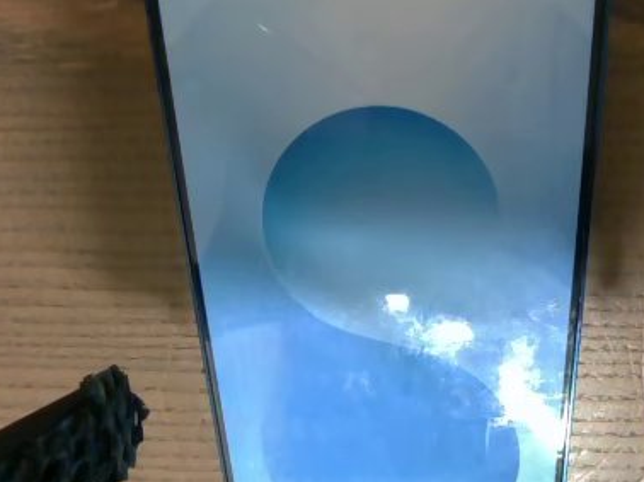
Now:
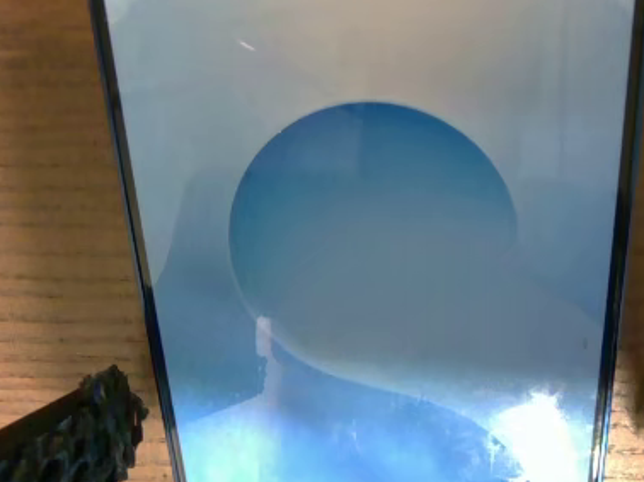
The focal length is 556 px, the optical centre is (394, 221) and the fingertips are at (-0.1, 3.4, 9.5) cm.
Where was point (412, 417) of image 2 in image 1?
[412, 366]
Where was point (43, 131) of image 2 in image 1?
[104, 130]
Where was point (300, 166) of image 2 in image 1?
[320, 157]
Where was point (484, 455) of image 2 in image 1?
[473, 398]
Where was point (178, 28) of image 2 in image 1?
[222, 47]
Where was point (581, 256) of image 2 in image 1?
[553, 232]
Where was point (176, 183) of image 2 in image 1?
[219, 175]
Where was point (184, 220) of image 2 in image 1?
[226, 205]
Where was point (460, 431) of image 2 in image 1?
[453, 378]
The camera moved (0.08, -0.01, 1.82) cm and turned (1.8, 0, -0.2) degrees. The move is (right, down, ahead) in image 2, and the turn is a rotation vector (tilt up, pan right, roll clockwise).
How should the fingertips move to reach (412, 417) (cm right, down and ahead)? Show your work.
Same point in image 1: (412, 366)
Lens distortion: small
Corrected for the turn = (412, 366) rotated by (-1.8, 0, 0.2) degrees = (412, 385)
Shift in y = 385 - 417 = -32 px
Pixels from centre = 385 - 221 = 164 px
Depth = (focal length * move down - pixels from centre * move ahead) / shift = (556 * (-0.01) - 164 * 1.82) / (-32) = (-5.56 - 298.48) / (-32) = -304.04 / (-32) = 9.5 cm
Right of the camera = (x - centre x) * depth / focal length = (412 - 394) * 9.5 / 556 = 0.3 cm
Down from the camera = (y - centre y) * depth / focal length = (417 - 221) * 9.5 / 556 = 3.3 cm
From the fingertips = (right, down, depth) - fingertips = (0.3, 3.3, 9.5) - (-0.1, 3.4, 9.5) = (0.4, -0.1, 0.0) cm
Between the fingers? yes
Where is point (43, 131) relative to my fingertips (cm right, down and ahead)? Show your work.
Same point in image 1: (104, 130)
Lens distortion: small
Corrected for the turn = (104, 130) rotated by (-1.8, 0, 0.2) degrees = (106, 147)
Shift in x = 106 - 43 = 63 px
Pixels from centre = 106 - 394 = -288 px
Depth = (focal length * move right - pixels from centre * move ahead) / shift = (556 * 0.08 - (-288) * 1.82) / 63 = (44.48 - (-524.16)) / 63 = 568.64 / 63 = 9.0 cm
Right of the camera = (x - centre x) * depth / focal length = (43 - 394) * 9.0 / 556 = -5.7 cm
Down from the camera = (y - centre y) * depth / focal length = (131 - 221) * 9.0 / 556 = -1.5 cm
From the fingertips = (right, down, depth) - fingertips = (-5.7, -1.5, 9.0) - (-0.1, 3.4, 9.5) = (-5.6, -4.9, -0.5) cm
Between the fingers? no
